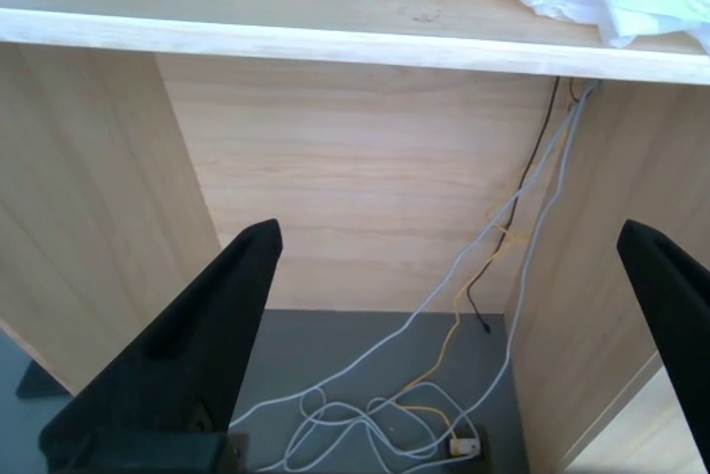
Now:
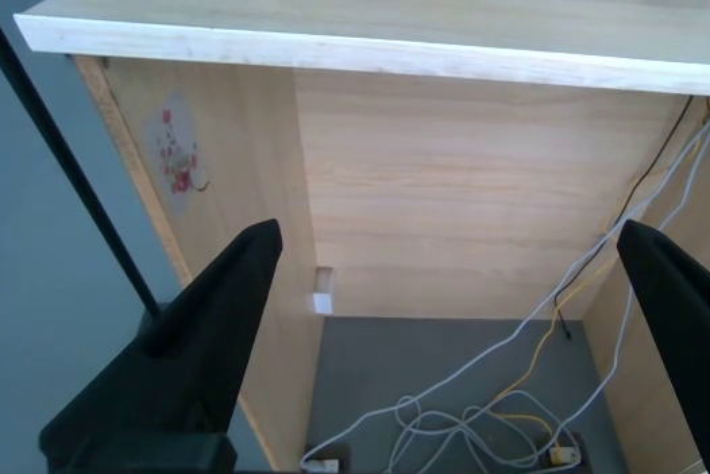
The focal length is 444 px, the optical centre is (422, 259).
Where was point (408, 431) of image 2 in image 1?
[309, 422]
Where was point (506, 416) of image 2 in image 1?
[411, 408]
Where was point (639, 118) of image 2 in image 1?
[512, 106]
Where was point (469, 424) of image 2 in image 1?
[371, 415]
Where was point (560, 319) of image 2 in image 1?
[475, 312]
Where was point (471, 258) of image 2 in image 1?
[376, 249]
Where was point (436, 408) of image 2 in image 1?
[340, 399]
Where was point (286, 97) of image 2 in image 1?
[144, 86]
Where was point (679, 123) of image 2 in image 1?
[551, 110]
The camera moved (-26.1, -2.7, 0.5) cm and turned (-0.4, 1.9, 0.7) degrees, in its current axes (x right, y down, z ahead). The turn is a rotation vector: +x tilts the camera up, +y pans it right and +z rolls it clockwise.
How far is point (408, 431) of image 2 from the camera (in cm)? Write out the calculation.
In image 1: (309, 422)
Lens distortion: small
With the camera's turn undone = (309, 422) rotated by (0.4, -1.9, -0.7) degrees = (295, 421)
Parallax in x = 295 - 408 = -113 px
Pixels from centre = 295 - 422 = -127 px
Depth = (focal length * move right - pixels from centre * move ahead) / parallax = (444 * (-26.1) - (-127) * 0.5) / (-113) = (-11588.4 - (-63.5)) / (-113) = -11524.9 / (-113) = 102.0 cm
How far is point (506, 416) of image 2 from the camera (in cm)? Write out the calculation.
In image 1: (411, 408)
Lens distortion: small
With the camera's turn undone = (411, 408) rotated by (0.4, -1.9, -0.7) degrees = (398, 405)
Parallax in x = 398 - 506 = -108 px
Pixels from centre = 398 - 422 = -24 px
Depth = (focal length * move right - pixels from centre * move ahead) / parallax = (444 * (-26.1) - (-24) * 0.5) / (-108) = (-11588.4 - (-12)) / (-108) = -11576.4 / (-108) = 107.2 cm
